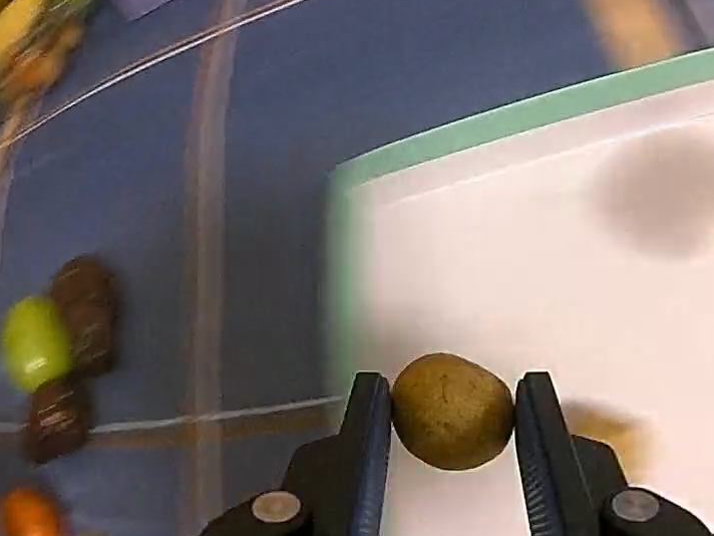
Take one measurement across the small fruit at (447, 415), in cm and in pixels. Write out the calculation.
Physical size ≈ 2.3 cm
Edges: (423, 461), (476, 364)
Size in pixels = √((476 − 423)² + (461 − 364)²) = 111 px
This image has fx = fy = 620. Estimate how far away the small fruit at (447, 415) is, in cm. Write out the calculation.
Distance = focal length × physical size / size in pixels = 620 × 2.3 / 111 = 12.8 cm
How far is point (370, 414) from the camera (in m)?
0.11
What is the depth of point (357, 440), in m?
0.10
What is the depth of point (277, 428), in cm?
21.9
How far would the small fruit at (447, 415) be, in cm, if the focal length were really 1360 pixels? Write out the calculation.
Distance = focal length × physical size / size in pixels = 1360 × 2.3 / 111 = 28.2 cm
